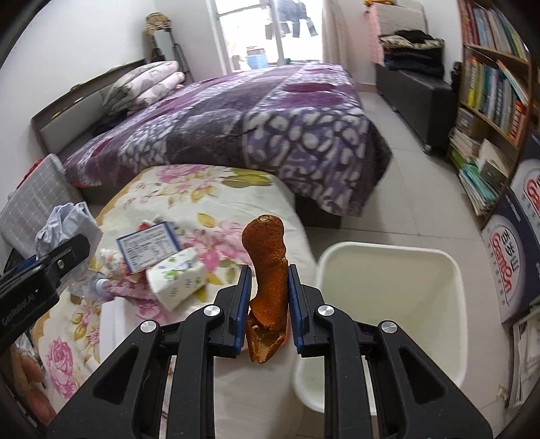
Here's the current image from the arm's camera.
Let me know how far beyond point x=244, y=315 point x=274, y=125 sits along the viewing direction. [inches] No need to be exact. 14
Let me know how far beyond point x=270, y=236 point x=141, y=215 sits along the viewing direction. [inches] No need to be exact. 11
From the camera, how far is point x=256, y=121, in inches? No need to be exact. 18
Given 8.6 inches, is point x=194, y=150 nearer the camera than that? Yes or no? no
